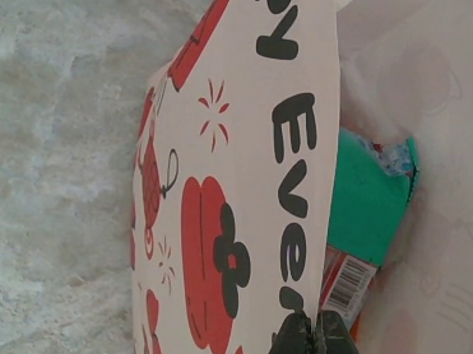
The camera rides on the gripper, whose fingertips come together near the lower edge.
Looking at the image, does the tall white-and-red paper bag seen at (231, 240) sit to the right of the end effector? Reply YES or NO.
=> NO
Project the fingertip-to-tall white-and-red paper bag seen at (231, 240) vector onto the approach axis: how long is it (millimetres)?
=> approx. 37 millimeters
